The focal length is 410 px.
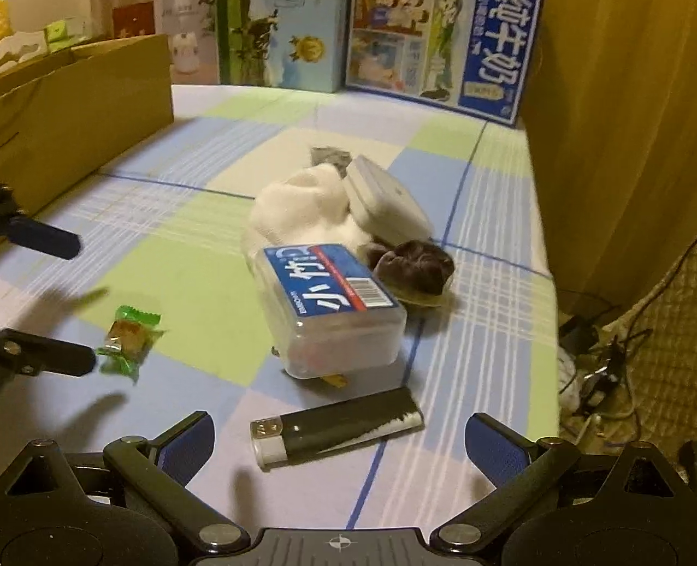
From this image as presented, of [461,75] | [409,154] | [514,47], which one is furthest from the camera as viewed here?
[461,75]

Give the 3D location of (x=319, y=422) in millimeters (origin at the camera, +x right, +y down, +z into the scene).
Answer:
(-14, 65, 182)

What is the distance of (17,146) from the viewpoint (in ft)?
0.90

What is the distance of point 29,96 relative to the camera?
0.870 feet

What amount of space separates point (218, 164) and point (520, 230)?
303 millimetres

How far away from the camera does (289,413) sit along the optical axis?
185mm

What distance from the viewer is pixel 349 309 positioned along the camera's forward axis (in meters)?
0.18

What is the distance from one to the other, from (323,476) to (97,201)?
34.0 centimetres

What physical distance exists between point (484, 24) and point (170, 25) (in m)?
0.51

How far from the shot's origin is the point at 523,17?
44.6cm

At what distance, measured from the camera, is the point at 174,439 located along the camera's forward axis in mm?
94

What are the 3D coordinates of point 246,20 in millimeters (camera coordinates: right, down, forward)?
(-158, -424, 541)

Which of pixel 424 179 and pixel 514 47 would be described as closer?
pixel 424 179

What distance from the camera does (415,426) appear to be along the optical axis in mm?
194

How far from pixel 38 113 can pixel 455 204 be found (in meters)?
0.41

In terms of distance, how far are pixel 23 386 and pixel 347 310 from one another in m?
0.20

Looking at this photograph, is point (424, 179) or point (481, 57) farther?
point (481, 57)

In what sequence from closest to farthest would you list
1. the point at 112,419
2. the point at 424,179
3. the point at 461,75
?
the point at 112,419
the point at 424,179
the point at 461,75

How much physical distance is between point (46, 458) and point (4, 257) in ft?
1.08

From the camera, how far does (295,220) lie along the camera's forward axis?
0.858ft

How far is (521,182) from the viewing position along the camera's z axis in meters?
0.42

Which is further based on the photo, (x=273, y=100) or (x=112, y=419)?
(x=273, y=100)

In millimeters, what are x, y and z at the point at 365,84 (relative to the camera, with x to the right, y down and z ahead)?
(28, -321, 606)
